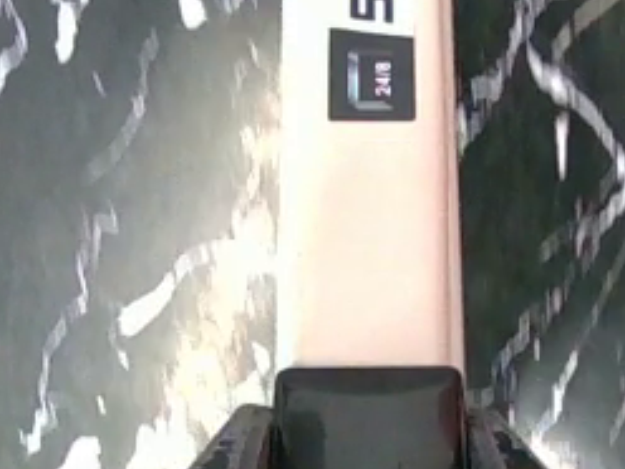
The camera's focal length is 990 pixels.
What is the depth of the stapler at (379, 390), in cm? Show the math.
Physical size ≈ 2.5 cm
Edge pixels: (275, 390), (464, 390)
Size in pixels = 464 - 275 = 189 px
Depth = focal length · physical size / size in pixels = 990 · 2.5 / 189 = 13.1 cm
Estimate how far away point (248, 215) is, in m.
0.235
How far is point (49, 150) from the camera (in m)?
0.244
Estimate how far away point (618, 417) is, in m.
0.224
